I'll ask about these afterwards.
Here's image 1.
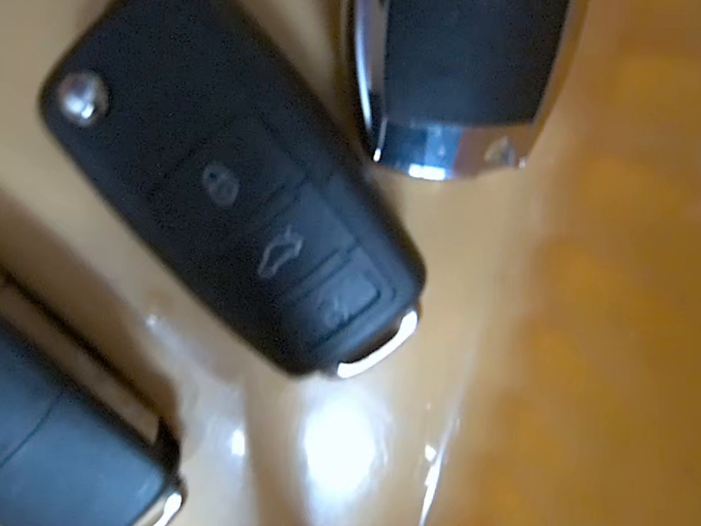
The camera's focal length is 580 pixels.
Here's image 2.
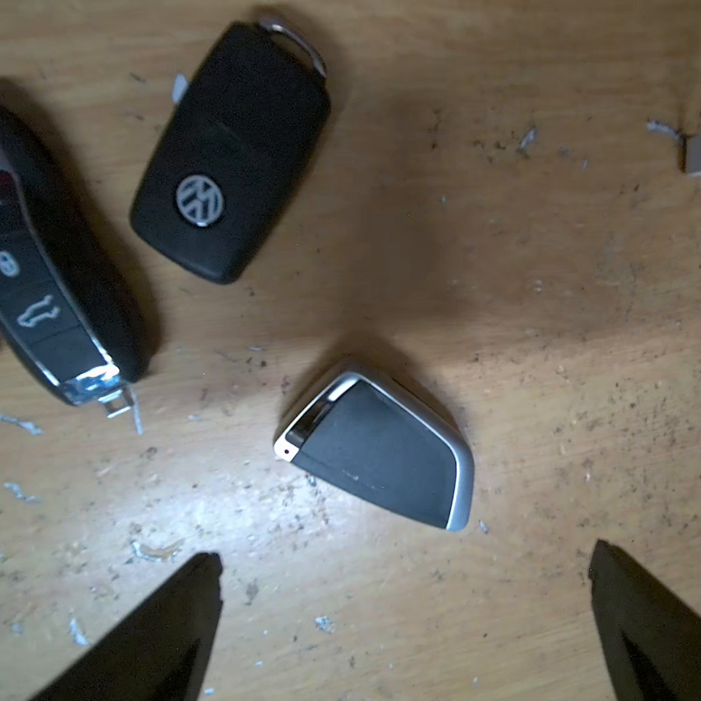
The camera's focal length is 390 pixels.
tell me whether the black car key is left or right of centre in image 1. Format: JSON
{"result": "left"}
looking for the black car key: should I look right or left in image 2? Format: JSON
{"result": "left"}
